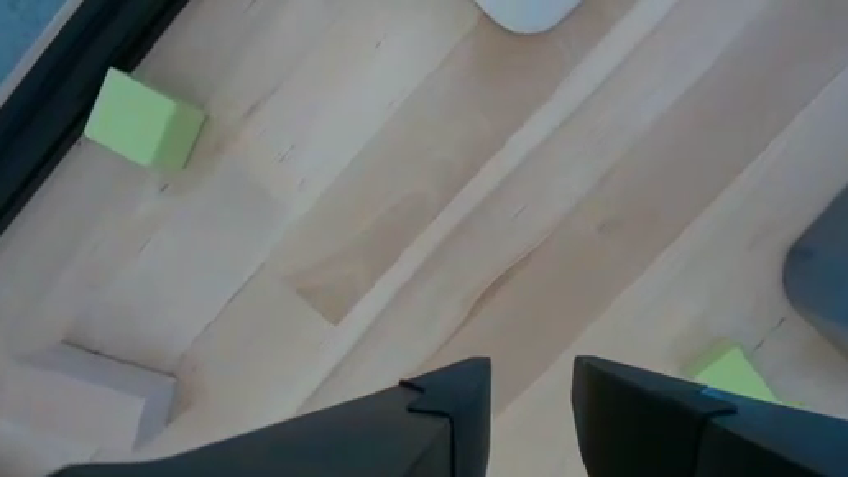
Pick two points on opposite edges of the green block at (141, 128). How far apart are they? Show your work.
True size ~ 3.0 cm
Edges: (128, 156), (159, 93)
Apparent size = sqrt((159 - 128)**2 + (156 - 93)**2) = 70 px
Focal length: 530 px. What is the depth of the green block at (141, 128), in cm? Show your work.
Distance from the camera = focal length * true size / apparent size = 530 * 3.0 / 70 = 22.7 cm
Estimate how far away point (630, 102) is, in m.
0.256
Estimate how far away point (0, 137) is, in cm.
22.9
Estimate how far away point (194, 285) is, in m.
0.262
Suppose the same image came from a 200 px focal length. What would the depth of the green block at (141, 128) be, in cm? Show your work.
Distance from the camera = focal length * true size / apparent size = 200 * 3.0 / 70 = 8.6 cm
